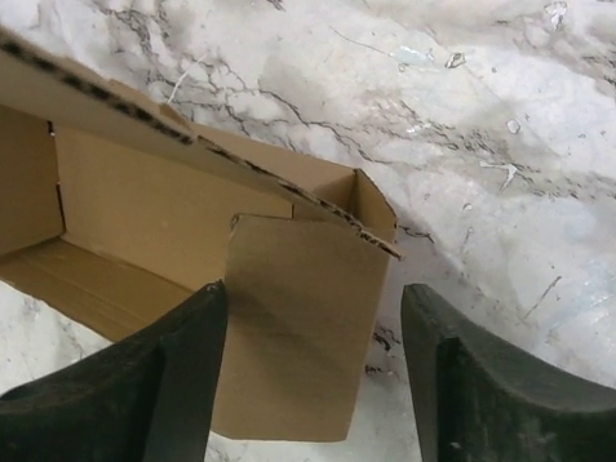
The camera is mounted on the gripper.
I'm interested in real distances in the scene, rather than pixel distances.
Question: How far off is pixel column 515, row 177 from pixel column 513, row 283?
Answer: About 2in

Question: From this vantage point, how far off is pixel column 372, row 371?
Answer: About 9in

Question: Where along the depth axis is pixel column 246, row 89, counting from the camera?
Answer: About 11in

Question: What's the camera's distance to pixel column 446, row 30?
Answer: About 9in

Question: How much is the distance from pixel column 123, row 329 to pixel column 372, row 371?
Answer: About 4in

Question: What's the camera's distance to pixel column 123, row 329?
Answer: About 9in

Question: Tell me the distance between the camera and pixel column 515, row 177.
Answer: About 8in

